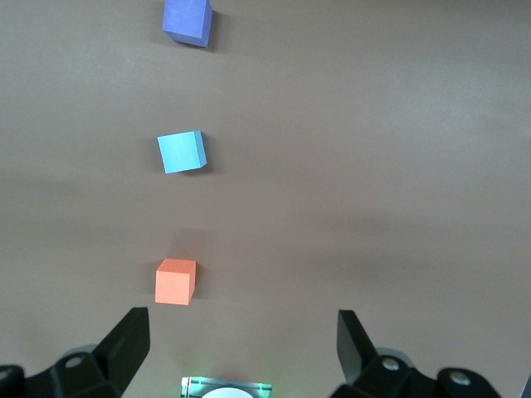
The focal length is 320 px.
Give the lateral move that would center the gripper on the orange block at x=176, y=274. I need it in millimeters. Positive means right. -149
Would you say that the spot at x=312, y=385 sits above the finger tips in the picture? no
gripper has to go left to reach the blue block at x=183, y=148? yes
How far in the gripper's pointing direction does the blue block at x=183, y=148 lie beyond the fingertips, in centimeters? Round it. 37
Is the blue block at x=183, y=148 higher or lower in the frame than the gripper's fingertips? higher
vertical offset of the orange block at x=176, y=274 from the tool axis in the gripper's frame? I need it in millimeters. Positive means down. 120
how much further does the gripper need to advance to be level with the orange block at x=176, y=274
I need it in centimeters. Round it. 40
